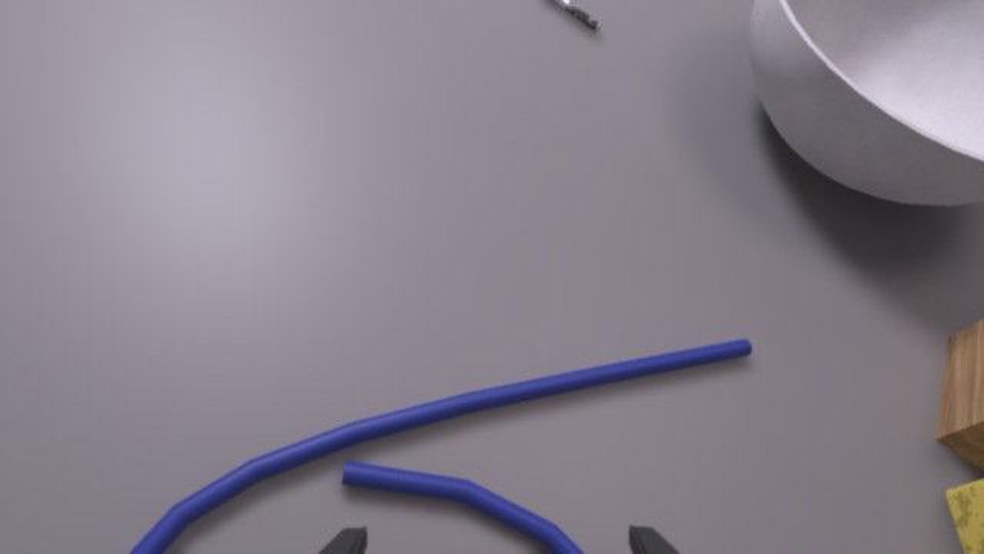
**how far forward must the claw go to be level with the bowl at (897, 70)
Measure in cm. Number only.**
21

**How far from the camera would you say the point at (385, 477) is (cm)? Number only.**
18

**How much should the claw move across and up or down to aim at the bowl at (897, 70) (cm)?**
right: 21; up: 15

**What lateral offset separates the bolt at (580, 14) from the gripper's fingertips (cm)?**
right: 4

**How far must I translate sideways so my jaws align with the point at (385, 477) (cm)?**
left: 3

